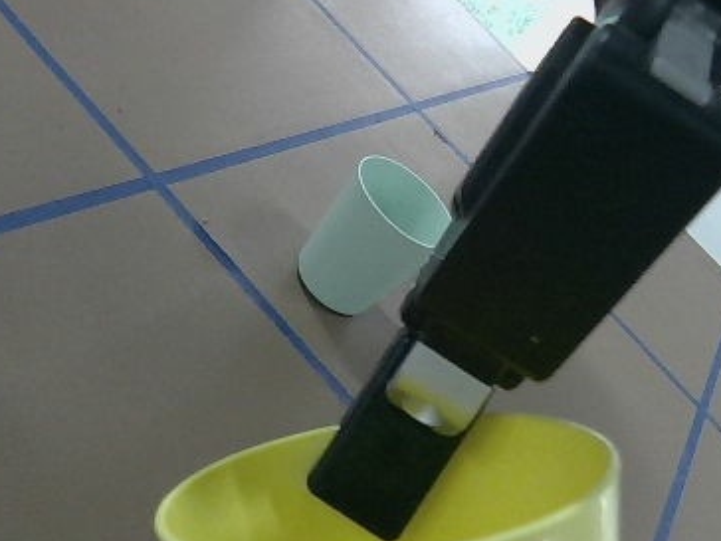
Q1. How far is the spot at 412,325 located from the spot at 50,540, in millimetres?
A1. Somewhere around 255 millimetres.

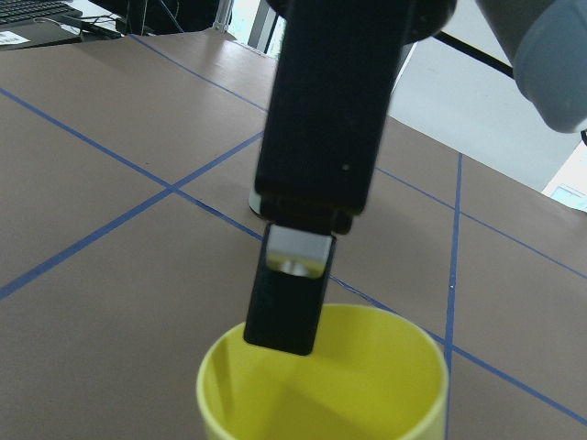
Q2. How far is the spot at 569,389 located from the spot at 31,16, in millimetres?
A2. Somewhere around 1316 millimetres.

